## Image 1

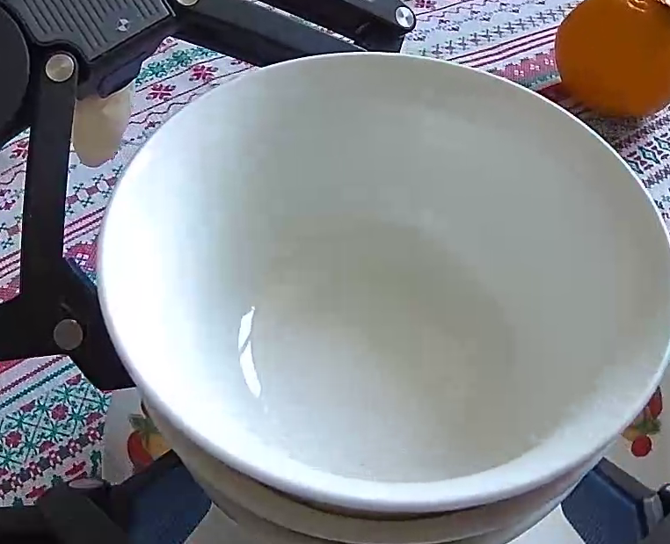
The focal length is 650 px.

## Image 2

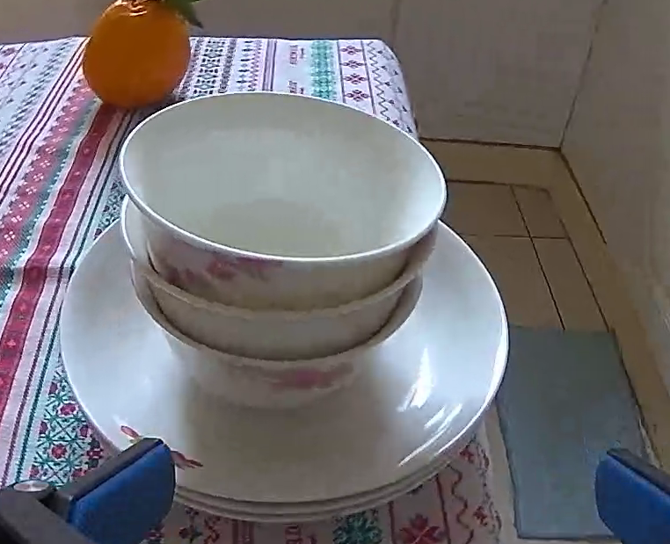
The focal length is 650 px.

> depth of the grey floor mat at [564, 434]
Roughly 911 millimetres.
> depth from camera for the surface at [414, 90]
Roughly 1206 millimetres.
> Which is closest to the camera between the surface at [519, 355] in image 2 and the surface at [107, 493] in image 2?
The surface at [107, 493] in image 2.
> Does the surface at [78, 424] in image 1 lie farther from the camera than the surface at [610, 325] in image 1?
Yes.
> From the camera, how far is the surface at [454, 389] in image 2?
Roughly 252 millimetres.
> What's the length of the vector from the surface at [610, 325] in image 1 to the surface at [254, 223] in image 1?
Roughly 78 millimetres.
